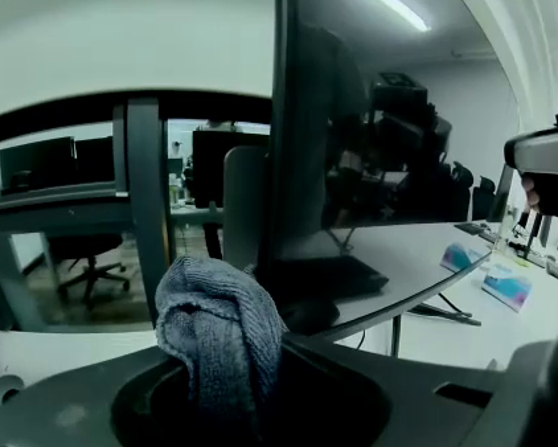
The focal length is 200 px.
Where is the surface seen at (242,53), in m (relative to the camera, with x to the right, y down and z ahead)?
(-0.072, -0.424, 0.411)

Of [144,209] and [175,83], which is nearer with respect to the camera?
[175,83]

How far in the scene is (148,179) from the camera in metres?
0.426

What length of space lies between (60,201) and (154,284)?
0.360 metres

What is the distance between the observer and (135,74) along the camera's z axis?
0.321 m

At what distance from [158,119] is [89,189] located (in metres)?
0.273

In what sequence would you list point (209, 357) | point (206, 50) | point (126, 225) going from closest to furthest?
point (209, 357)
point (206, 50)
point (126, 225)

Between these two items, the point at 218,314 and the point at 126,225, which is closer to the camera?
the point at 218,314

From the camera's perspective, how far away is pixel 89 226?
39.6 cm

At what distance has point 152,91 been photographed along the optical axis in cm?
35.9

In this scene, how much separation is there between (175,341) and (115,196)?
529mm

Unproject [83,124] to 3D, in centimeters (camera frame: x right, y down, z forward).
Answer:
(-49.8, -27.7, 34.8)

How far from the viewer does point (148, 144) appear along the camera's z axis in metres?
0.406

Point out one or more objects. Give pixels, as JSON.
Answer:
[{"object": "white worktop", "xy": [437, 341]}, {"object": "blue-grey knitted cloth", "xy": [218, 333]}]

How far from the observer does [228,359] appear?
0.220 feet

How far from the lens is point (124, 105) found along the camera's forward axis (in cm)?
36.0

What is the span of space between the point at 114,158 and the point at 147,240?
0.235 meters

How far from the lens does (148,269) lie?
18.26 inches
